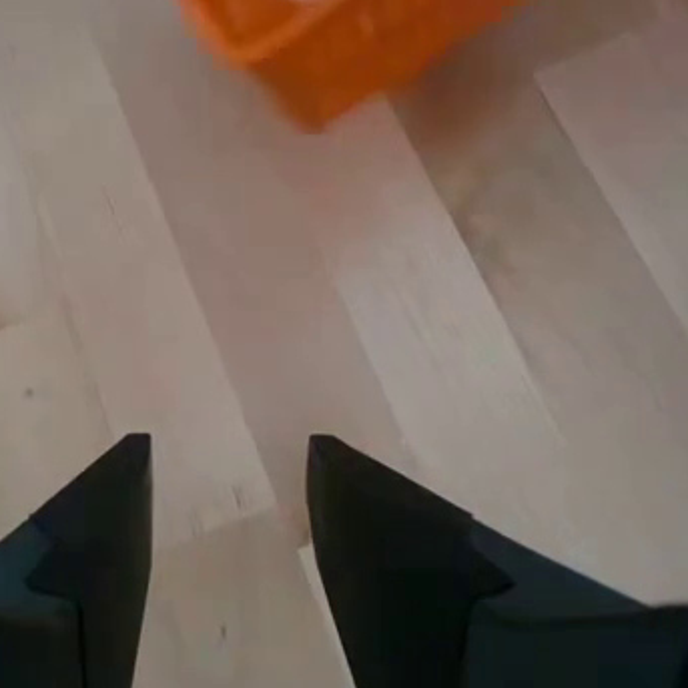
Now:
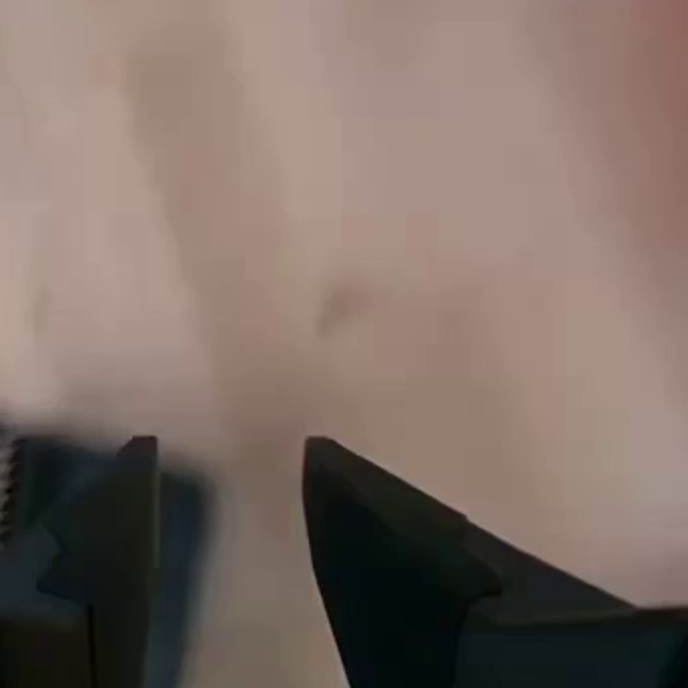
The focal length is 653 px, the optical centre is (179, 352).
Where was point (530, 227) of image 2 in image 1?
[120, 245]
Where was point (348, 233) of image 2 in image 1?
out of view
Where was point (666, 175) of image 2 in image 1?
[215, 199]
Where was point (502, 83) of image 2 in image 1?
[97, 134]
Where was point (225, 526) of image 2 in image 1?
out of view
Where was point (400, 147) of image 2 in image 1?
[22, 186]
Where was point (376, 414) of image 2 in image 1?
[3, 418]
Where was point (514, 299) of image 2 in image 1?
[110, 306]
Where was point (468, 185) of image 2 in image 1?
[73, 214]
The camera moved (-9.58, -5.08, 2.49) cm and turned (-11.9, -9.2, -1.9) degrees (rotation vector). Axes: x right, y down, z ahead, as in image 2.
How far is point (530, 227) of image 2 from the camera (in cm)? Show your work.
Same point in image 1: (120, 245)
Lens distortion: small
Corrected for the turn = (120, 245) rotated by (11.9, 9.2, 1.9) degrees = (231, 98)
Disparity in x = 231 - 530 = -299 px
Pixels from centre = 231 - 179 = 52 px
Depth = (focal length · move right - pixels from centre · move ahead) / disparity = (653 · (-9.58) - 52 · 2.49) / (-299) = (-6255.74 - 129.48) / (-299) = -6385.22 / (-299) = 21.4 cm
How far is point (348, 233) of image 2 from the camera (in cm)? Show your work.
Same point in image 1: out of view, so can't triangulate
Estimated depth ≈ 23.2 cm
